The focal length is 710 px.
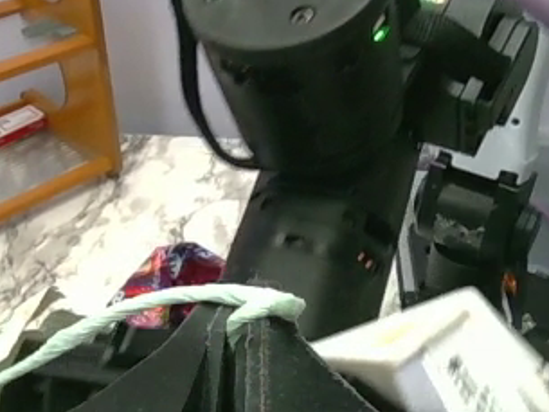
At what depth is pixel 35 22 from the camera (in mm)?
696

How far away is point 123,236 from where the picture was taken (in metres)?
0.674

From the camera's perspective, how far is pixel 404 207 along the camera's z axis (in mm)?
251

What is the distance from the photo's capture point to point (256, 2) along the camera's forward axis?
184 mm

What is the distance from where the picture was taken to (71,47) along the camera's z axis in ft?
2.110

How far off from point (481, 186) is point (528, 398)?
0.360 meters

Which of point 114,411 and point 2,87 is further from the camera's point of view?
point 2,87

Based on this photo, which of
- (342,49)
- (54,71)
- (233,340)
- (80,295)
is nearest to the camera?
(233,340)

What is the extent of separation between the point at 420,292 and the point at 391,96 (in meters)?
0.404

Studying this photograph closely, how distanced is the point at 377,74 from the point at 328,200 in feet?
0.163

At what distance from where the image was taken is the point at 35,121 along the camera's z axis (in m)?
0.798

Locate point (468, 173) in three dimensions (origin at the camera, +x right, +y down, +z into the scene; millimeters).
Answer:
(137, -23, 498)

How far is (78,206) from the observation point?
71.0cm

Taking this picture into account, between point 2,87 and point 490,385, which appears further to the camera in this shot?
point 2,87

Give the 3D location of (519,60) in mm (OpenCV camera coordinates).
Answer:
(91, -54, 262)

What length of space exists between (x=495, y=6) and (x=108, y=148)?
0.534 meters

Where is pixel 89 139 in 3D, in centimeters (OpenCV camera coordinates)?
(-19.8, -7.1, 75.6)

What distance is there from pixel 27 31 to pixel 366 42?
0.569 meters

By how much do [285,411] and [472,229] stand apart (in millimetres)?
448

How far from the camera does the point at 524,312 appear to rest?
1.967ft

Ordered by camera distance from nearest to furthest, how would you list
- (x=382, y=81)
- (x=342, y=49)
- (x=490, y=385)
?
(x=490, y=385)
(x=342, y=49)
(x=382, y=81)

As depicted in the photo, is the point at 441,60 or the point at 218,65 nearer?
the point at 218,65

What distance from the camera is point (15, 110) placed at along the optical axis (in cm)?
81.3
